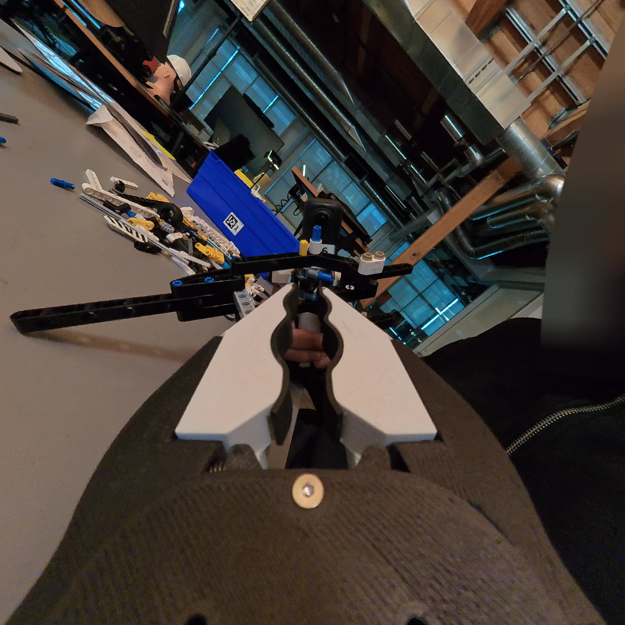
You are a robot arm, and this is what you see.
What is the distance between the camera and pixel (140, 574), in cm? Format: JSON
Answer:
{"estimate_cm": 4.0}
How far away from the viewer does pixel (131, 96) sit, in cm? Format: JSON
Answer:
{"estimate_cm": 195.2}
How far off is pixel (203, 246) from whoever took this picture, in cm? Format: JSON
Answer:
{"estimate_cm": 32.9}
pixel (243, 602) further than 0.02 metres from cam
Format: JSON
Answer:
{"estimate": true}
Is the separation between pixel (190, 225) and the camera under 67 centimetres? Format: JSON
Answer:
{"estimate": true}
